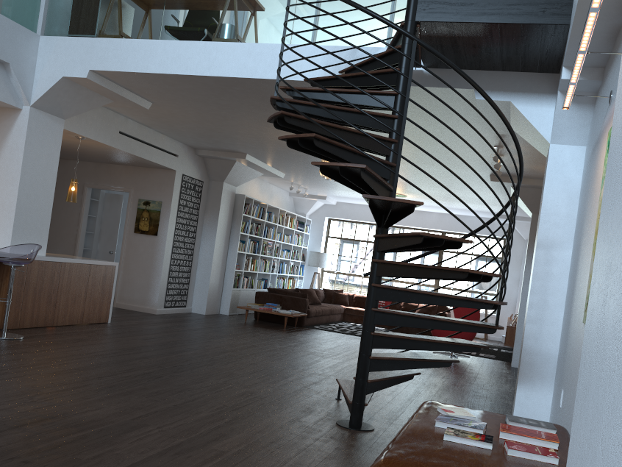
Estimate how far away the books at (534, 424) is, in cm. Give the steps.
Opposite edges: (505, 419), (556, 428)
Actual size ≈ 28.6 cm
Size in the image = √((556 − 505)² + (428 − 419)²) = 52 px
Focal length ≈ 650 px
Depth = focal length × actual size ÷ size in the image = 650 × 28.6 ÷ 52 = 357.5 cm
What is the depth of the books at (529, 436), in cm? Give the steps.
Opposite edges: (499, 430), (559, 442)
Actual size ≈ 30.8 cm
Size in the image = √((559 − 499)² + (442 − 430)²) = 61 px
Depth = focal length × actual size ÷ size in the image = 650 × 30.8 ÷ 61 = 328.2 cm
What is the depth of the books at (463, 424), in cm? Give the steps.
Opposite edges: (435, 420), (485, 428)
Actual size ≈ 26.4 cm
Size in the image = √((485 − 435)² + (428 − 420)²) = 51 px
Depth = focal length × actual size ÷ size in the image = 650 × 26.4 ÷ 51 = 336.5 cm
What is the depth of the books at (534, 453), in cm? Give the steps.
Opposite edges: (504, 446), (558, 457)
Actual size ≈ 25.6 cm
Size in the image = √((558 − 504)² + (457 − 446)²) = 55 px
Depth = focal length × actual size ÷ size in the image = 650 × 25.6 ÷ 55 = 302.5 cm
